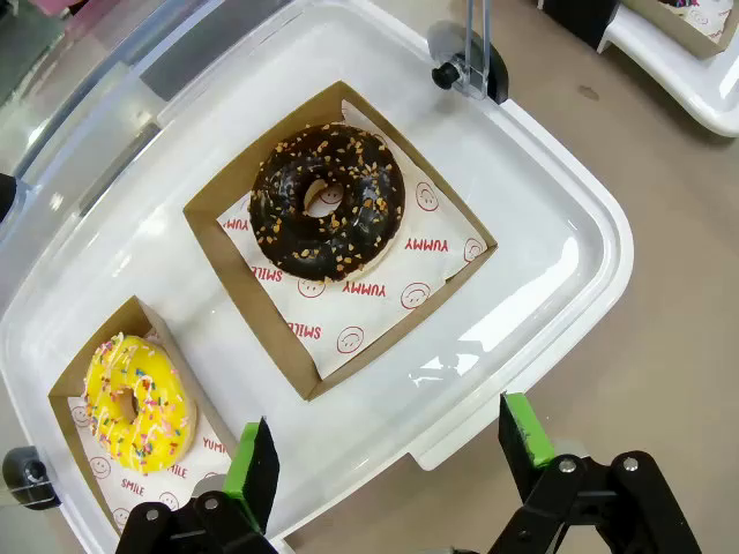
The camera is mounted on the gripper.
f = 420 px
(1) How far does the camera sit from the chocolate donut at <329, 247>? Reply in plain English.
Solution: 21.8 centimeters from the camera.
(2) Do you know how wide the cardboard tray at <232, 184> is? Reply in plain English.
Solution: My estimate is 13.4 centimeters.
(3) Distance of the yellow donut at <142, 414> from the lens? Reply in plain English.
Solution: I'd say 22.4 centimeters.
